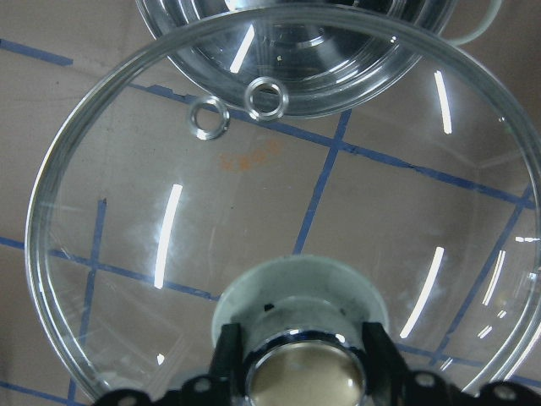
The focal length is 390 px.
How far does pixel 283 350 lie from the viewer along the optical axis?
12.9cm

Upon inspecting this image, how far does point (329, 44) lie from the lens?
0.365 meters

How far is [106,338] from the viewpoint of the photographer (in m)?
0.493

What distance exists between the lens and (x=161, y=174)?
18.16 inches

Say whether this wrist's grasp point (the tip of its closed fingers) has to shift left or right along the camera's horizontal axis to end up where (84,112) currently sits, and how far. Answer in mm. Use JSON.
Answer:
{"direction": "left", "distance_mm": 90}

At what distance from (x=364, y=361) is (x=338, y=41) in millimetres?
310

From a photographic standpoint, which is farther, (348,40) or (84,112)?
(348,40)

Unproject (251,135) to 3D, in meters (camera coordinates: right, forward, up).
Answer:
(-0.024, 0.446, 0.076)

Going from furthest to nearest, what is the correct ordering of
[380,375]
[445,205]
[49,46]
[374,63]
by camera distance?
[445,205] → [49,46] → [374,63] → [380,375]

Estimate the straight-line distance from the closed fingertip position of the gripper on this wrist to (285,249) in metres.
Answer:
0.333

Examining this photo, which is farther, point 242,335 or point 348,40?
point 348,40

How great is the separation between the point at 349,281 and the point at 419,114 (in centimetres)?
33.5

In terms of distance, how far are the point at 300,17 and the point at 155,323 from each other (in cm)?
45.6

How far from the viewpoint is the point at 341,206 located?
472mm

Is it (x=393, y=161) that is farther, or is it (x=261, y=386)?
(x=393, y=161)

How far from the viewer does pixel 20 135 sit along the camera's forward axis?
1.484 feet

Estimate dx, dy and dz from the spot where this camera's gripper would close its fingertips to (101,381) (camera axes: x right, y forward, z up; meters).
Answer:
(-0.099, 0.040, -0.033)

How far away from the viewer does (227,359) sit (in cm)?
12.7

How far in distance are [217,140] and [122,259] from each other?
0.190 m

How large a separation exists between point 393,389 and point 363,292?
0.142ft

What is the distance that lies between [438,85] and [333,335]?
37.2 centimetres

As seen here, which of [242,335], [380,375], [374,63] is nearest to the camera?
[380,375]

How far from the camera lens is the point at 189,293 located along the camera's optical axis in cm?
50.7

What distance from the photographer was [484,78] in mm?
165

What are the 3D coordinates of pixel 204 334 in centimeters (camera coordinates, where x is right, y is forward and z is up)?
(-9.0, 52.1, -17.4)

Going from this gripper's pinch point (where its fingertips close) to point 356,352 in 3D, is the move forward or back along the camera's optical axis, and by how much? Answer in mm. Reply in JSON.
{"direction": "back", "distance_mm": 30}

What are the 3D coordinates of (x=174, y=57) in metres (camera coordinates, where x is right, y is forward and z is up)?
(-0.074, 0.298, 0.111)
